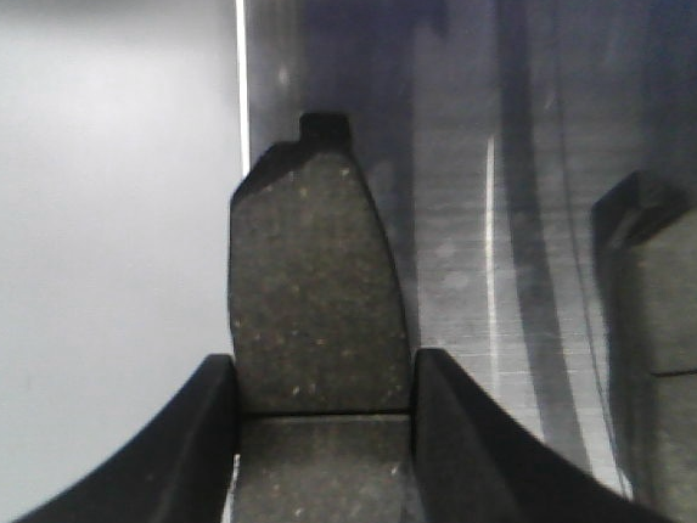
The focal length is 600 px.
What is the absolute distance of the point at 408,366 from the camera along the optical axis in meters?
0.115

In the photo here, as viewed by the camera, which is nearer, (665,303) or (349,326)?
(349,326)

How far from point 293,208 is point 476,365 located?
0.104 metres

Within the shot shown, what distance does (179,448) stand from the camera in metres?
0.082

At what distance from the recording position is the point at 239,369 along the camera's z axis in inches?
4.44

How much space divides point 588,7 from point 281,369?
160 millimetres

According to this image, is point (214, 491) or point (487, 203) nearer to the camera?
point (214, 491)

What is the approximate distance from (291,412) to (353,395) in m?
0.012

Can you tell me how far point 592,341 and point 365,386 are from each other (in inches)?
4.20

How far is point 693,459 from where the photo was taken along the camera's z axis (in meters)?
0.185

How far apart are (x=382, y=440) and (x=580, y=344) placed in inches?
4.03

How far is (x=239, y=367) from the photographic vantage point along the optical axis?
11.3 centimetres

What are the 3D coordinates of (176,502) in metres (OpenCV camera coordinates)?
(-0.020, 0.029, 0.072)

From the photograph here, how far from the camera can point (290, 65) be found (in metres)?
0.190

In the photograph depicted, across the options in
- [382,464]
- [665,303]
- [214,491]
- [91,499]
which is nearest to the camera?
[91,499]

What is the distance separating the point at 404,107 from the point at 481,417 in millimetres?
124

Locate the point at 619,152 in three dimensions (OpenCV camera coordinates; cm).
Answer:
(8.7, -3.5, 19.5)

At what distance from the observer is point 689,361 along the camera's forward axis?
187 mm

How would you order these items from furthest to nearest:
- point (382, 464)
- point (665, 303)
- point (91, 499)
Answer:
1. point (665, 303)
2. point (382, 464)
3. point (91, 499)

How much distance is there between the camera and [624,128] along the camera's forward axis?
196 mm

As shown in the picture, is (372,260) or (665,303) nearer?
(372,260)

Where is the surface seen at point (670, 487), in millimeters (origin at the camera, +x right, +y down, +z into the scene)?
(96, 67, 185)

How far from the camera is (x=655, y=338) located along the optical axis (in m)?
0.188
